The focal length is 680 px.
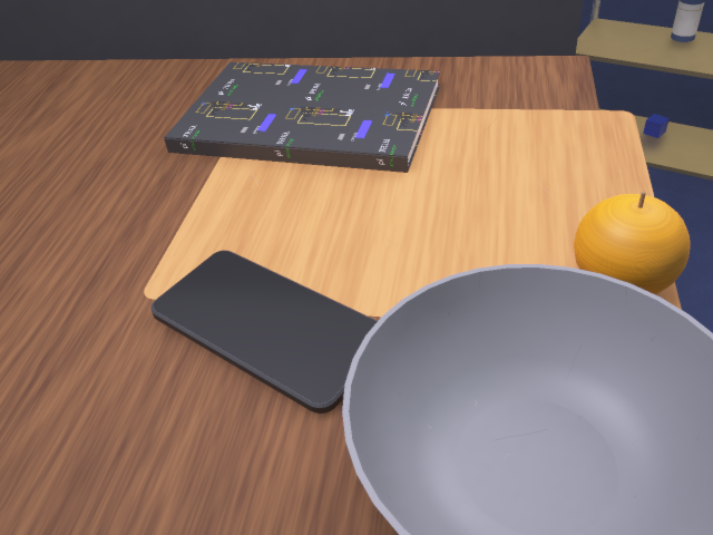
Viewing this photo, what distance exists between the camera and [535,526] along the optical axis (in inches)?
12.32

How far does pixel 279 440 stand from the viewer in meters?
0.362

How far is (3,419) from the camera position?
0.385 metres

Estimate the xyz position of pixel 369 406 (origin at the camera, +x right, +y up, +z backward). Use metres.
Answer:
(0.006, -0.067, -0.328)

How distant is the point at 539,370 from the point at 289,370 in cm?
13.9

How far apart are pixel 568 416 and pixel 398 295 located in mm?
130

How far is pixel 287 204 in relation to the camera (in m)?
0.520

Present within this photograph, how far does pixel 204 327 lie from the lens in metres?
0.417

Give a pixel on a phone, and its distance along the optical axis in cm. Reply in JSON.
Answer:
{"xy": [267, 327], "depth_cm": 41.3}

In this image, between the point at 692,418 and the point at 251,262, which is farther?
the point at 251,262

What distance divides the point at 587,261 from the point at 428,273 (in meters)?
0.101

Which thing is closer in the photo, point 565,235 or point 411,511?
point 411,511

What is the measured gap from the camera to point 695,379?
1.078 ft

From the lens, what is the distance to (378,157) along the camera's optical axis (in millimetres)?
537

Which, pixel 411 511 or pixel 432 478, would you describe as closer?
pixel 411 511

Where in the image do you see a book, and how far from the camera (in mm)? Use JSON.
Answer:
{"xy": [310, 116], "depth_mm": 589}

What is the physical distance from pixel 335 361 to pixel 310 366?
1.5 cm

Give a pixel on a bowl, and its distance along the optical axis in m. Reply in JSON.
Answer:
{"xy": [556, 412], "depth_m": 0.358}

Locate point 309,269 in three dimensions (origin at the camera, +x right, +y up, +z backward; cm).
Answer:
(-3.2, -0.1, -46.2)

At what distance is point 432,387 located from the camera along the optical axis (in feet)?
1.188
